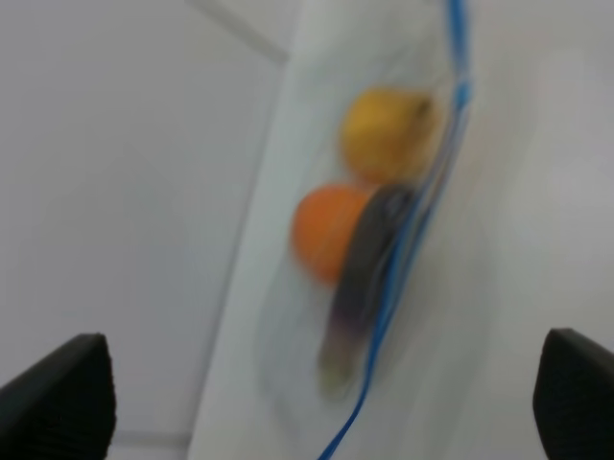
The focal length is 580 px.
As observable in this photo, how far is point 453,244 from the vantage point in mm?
431

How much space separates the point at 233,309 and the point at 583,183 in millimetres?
371

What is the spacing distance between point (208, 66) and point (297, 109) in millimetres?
107

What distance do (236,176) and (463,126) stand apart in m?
0.276

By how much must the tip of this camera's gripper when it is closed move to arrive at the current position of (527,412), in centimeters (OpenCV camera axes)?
(12.6, 7.8, 23.0)

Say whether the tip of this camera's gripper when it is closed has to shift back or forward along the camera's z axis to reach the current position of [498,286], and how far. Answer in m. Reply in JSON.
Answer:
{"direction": "forward", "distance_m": 0.270}

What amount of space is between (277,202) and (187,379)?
0.212m

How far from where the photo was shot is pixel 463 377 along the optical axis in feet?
1.280

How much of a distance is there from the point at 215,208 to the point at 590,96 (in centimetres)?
38.4

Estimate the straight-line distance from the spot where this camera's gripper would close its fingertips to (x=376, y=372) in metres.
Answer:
0.329

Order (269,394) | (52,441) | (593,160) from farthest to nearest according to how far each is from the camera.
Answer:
(269,394)
(593,160)
(52,441)

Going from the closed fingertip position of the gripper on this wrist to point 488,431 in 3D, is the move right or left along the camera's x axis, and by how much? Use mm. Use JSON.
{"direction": "right", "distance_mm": 107}

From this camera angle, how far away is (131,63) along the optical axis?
0.576 m

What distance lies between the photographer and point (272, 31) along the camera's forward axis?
2.200 ft

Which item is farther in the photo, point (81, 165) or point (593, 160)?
point (81, 165)

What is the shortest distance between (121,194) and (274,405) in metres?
0.253

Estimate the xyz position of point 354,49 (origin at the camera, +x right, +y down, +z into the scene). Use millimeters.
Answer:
(45, -195, 617)

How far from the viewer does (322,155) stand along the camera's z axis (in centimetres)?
59.9

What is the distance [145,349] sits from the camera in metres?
0.593

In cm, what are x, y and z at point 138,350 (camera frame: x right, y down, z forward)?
(-17.5, 11.8, 58.9)

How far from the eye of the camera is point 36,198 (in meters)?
0.524

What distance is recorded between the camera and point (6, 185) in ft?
1.663

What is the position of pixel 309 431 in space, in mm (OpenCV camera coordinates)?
(-2, 164, 484)

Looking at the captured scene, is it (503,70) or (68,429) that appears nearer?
(68,429)

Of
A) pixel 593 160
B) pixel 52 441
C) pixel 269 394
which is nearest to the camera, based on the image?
pixel 52 441

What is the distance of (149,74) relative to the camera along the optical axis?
58.9cm

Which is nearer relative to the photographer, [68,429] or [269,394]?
[68,429]
